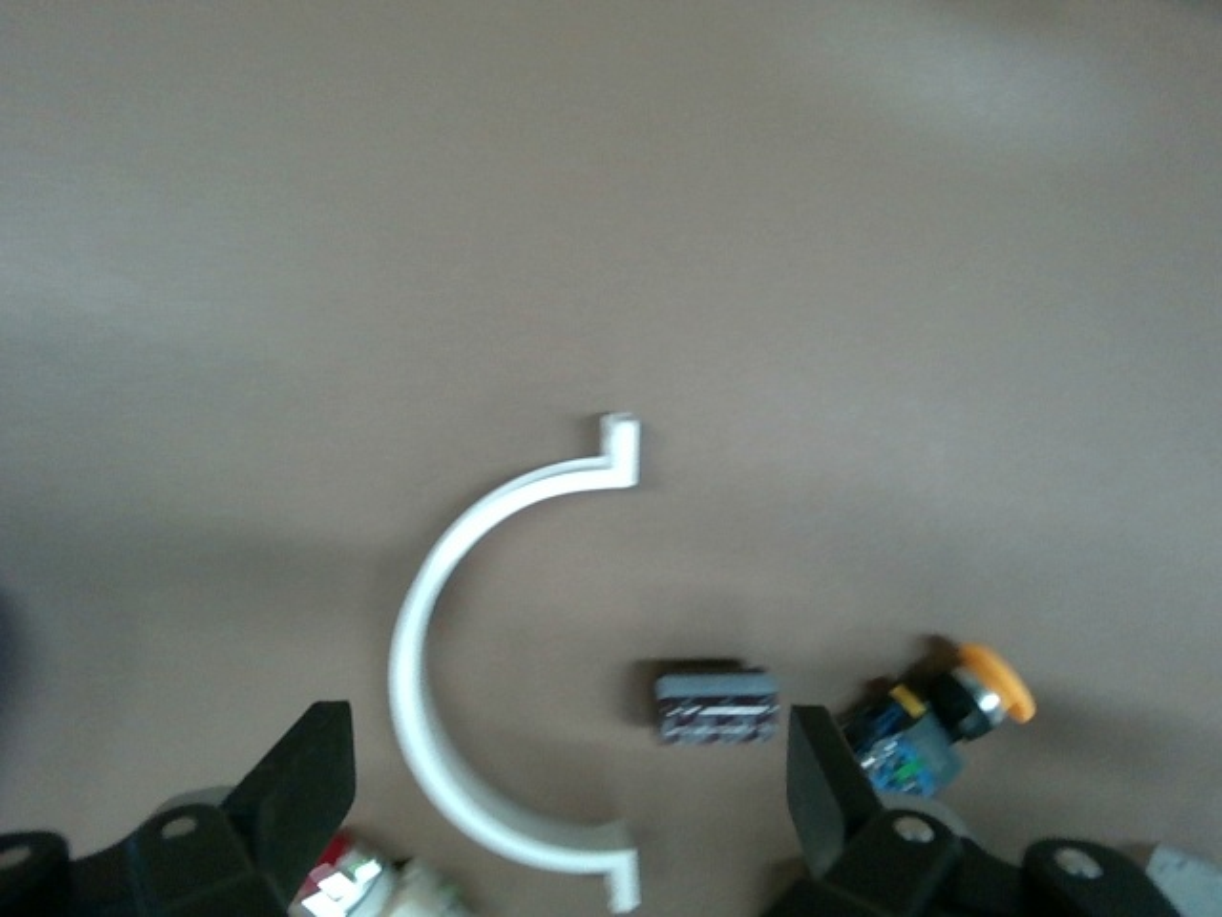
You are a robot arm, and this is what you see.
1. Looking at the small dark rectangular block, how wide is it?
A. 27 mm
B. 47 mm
A
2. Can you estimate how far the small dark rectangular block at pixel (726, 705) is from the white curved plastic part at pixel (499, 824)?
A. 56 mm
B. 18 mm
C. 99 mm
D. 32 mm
C
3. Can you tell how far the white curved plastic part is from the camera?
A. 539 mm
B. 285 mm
B
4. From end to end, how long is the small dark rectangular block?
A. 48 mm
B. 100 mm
A
